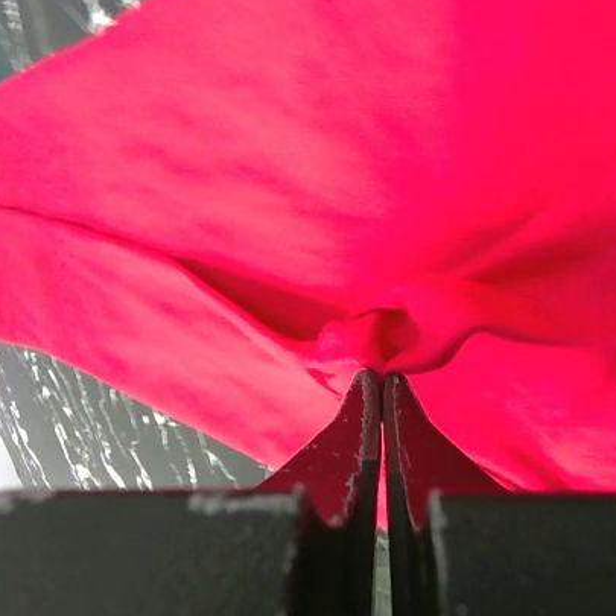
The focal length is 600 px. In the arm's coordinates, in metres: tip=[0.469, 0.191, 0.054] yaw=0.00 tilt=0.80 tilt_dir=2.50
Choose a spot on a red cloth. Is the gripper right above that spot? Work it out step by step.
Red cloth: pixel (432, 155)
Where the gripper would land: (449, 341)
Gap right in the picture ≈ -0.012 m
Gap up in the picture ≈ 0.050 m
Picture right, in the arm's axes = (cos(yaw), sin(yaw)) = (cos(0.00), sin(0.00)) = (1.000, 0.000)
Picture up, in the arm's axes = (-sin(yaw), cos(yaw)) = (0.000, 1.000)
Move = gap right * picture right + gap up * picture up = -0.012 * (1.000, 0.000) + 0.050 * (0.000, 1.000) = (-0.012, 0.050) m
Goal = tip + move = (0.469, 0.191) + (-0.012, 0.050) = (0.457, 0.241) m
Length of the move = sqrt((-0.012)^2 + 0.050^2) = 0.051 m
Lined up (within 0.02 m)? 0.051 >= 0.02, so no
